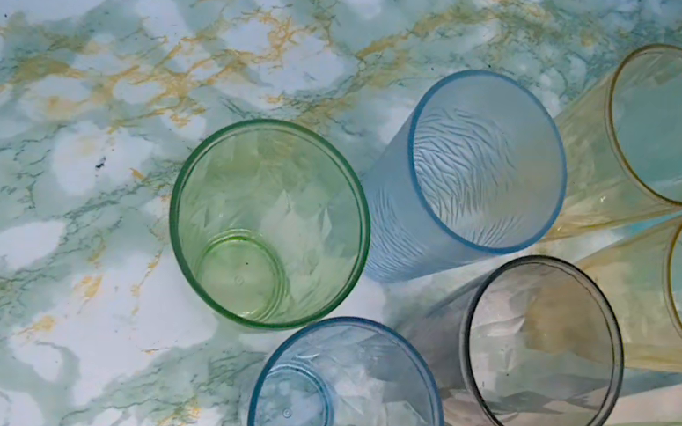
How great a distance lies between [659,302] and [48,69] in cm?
36.8

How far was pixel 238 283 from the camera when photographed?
1.206ft

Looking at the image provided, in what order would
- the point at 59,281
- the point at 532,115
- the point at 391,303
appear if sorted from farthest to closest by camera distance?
the point at 391,303 > the point at 59,281 > the point at 532,115

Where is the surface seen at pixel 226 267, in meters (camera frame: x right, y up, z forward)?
(-0.071, -0.033, 0.366)

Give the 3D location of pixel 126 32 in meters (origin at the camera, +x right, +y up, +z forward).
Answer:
(-0.138, 0.106, 0.393)

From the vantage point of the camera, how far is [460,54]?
0.463 meters

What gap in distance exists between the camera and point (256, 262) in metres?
0.373

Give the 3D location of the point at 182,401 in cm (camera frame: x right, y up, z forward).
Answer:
(-9.5, -10.7, 34.4)

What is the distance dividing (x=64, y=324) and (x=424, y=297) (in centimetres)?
23.1

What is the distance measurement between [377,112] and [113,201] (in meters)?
0.188

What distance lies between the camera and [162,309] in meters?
0.355

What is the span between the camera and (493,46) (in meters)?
0.474

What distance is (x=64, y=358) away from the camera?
0.332m

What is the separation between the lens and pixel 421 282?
0.410m

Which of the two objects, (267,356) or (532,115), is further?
(267,356)

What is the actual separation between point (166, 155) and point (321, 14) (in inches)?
5.78

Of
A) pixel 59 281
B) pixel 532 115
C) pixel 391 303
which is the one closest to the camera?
pixel 532 115

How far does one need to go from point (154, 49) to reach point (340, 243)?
0.656 feet

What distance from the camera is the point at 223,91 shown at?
40.2 centimetres

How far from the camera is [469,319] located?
0.255 meters

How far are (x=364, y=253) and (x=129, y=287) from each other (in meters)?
0.174

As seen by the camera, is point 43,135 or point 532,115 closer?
point 532,115
